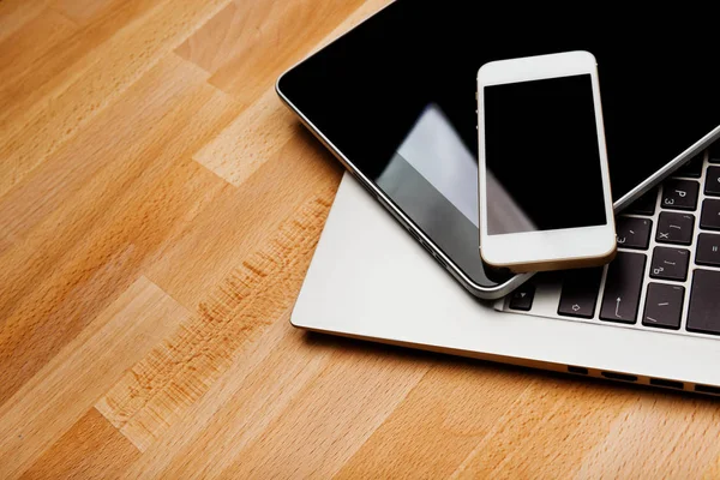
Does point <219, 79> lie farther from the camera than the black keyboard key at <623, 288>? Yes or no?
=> Yes
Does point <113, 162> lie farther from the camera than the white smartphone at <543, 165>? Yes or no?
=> Yes
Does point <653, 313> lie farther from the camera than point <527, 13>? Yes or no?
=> No
